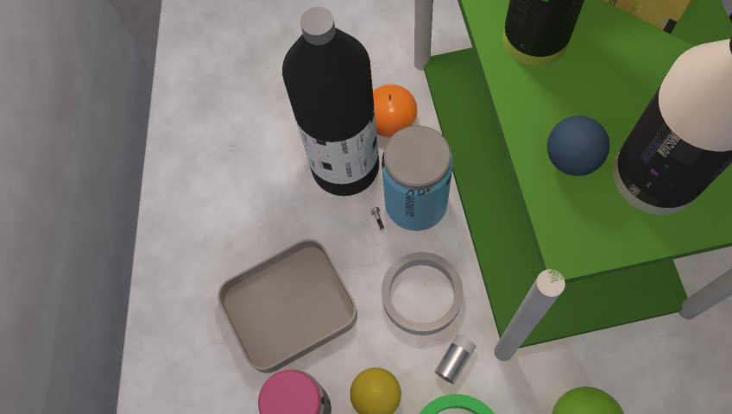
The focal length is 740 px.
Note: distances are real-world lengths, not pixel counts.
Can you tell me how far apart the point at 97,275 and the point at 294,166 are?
390 millimetres

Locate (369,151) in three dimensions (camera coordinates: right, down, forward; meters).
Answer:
(0.004, -0.064, 0.851)

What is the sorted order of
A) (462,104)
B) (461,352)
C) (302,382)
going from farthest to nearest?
(462,104), (461,352), (302,382)

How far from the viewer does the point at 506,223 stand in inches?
35.11

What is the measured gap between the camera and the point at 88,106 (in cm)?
110.0

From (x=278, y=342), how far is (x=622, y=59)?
49.0 centimetres

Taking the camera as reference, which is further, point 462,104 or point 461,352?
point 462,104

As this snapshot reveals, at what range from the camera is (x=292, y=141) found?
962mm

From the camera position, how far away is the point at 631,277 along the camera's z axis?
0.860 meters

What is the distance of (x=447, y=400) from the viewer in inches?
31.94

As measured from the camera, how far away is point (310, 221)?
92.1cm

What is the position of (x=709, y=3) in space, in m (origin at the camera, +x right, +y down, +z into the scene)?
(0.302, -0.179, 0.648)

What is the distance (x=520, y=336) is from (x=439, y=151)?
0.696 ft

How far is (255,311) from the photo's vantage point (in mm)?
880

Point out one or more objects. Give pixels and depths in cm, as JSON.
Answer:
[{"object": "jar", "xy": [417, 177], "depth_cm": 77.9}, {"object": "ball", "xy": [375, 392], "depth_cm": 78.7}, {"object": "bottle", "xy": [333, 103], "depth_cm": 71.2}]

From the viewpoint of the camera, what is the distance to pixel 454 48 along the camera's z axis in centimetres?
99.9

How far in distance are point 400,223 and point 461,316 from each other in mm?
132

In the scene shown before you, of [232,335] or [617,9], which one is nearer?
[617,9]
